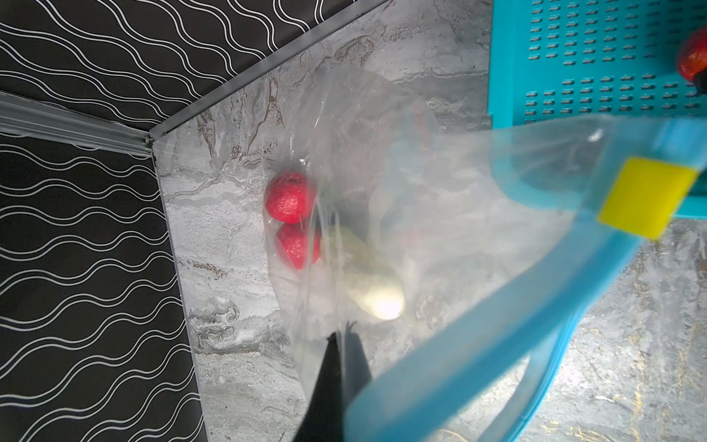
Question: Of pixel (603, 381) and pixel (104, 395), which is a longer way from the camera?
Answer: The farther one is pixel (104, 395).

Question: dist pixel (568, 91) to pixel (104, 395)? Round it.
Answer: About 67 centimetres, straight-line.

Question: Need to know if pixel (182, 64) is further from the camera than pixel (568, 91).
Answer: Yes.

